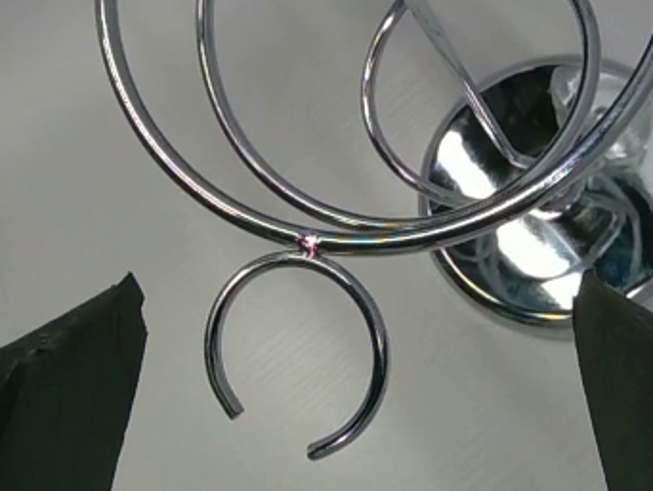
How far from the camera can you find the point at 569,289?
0.352 metres

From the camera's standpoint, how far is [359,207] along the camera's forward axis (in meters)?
0.429

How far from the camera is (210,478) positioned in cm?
43.7

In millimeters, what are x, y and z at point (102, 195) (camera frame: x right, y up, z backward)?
(-148, 34, -512)

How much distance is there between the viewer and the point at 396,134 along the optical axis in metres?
0.428

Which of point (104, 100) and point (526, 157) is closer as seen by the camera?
point (526, 157)

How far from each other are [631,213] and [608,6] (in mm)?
123

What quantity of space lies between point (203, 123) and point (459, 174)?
18.3 cm

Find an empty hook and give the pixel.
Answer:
(298,352)

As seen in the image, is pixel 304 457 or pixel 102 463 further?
pixel 304 457

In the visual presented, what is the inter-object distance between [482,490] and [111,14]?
285 mm

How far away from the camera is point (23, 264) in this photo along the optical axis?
0.529 m

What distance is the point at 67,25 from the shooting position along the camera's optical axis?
1.831 ft

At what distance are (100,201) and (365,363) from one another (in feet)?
0.722

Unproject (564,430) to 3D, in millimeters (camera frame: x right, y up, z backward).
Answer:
(116, -90, -360)

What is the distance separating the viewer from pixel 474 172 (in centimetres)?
38.5

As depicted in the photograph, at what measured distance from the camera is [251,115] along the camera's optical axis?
0.473 meters

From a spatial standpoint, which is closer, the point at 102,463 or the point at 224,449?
the point at 102,463
